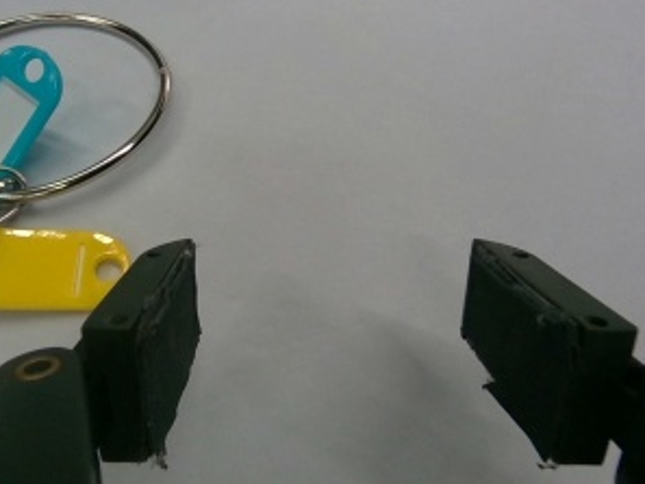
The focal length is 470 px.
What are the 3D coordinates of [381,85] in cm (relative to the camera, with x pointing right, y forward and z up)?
(2.1, 17.4, 5.7)

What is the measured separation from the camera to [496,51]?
19.2cm

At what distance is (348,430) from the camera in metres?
0.113

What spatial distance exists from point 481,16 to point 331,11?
63mm

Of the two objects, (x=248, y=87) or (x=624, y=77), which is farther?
(x=624, y=77)

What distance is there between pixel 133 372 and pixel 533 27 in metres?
0.209

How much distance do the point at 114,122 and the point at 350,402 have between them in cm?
11.6

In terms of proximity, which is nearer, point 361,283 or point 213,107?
point 361,283

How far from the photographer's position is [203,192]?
0.142 m

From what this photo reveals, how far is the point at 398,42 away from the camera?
18.8 cm

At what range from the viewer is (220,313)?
0.405 ft

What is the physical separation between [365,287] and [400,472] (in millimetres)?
47

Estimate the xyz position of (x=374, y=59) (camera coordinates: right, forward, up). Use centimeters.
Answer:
(1.9, 18.1, 6.9)

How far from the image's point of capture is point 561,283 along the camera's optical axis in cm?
8.0

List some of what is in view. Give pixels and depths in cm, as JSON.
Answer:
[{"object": "yellow tag", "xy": [29, 270], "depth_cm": 11.6}]

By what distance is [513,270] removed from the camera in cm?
8.6

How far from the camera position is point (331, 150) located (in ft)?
0.512

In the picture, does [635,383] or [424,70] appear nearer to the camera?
[635,383]
